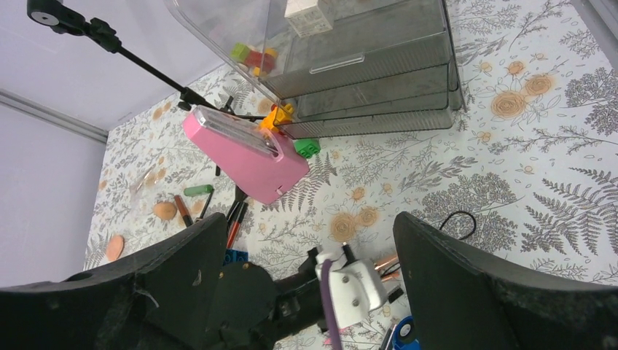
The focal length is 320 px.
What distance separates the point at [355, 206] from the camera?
47.6 cm.
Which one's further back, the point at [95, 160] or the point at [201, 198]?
The point at [95, 160].
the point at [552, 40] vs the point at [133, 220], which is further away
The point at [133, 220].
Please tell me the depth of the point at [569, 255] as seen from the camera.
33.3 cm.
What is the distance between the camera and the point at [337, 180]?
50.5 cm.
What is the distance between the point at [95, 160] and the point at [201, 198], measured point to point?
54.9 cm.
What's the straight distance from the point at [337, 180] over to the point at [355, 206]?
5.5 cm.
